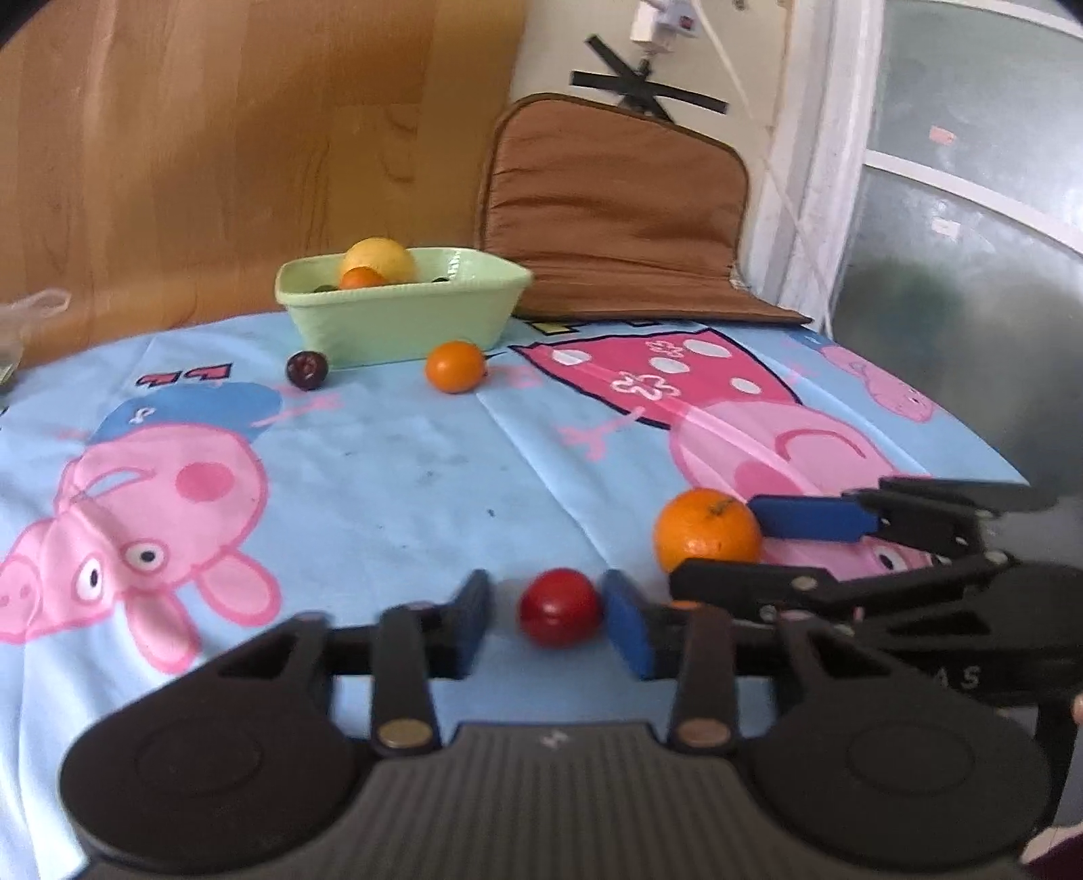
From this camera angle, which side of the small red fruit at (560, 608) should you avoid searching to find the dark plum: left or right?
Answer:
Right
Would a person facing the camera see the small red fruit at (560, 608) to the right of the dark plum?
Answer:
No
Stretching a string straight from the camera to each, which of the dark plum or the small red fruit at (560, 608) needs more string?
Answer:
The dark plum
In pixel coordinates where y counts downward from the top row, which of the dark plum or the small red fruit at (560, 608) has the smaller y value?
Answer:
The dark plum
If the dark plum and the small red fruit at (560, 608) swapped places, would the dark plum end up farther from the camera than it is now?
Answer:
No
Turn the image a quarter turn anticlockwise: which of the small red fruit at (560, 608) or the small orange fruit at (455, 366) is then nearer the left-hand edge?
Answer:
The small orange fruit
